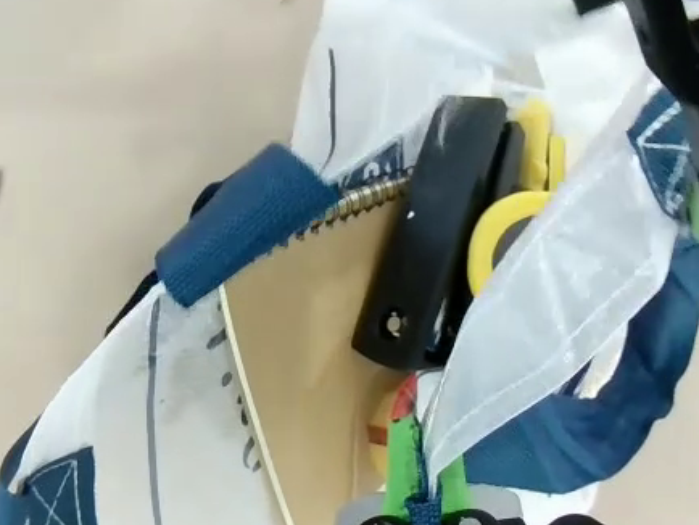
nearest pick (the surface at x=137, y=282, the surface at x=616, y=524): the surface at x=137, y=282
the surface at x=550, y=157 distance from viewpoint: 268 millimetres
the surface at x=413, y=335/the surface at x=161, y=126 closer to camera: the surface at x=413, y=335
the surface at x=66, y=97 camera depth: 275 millimetres
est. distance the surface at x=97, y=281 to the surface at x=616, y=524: 369 millimetres
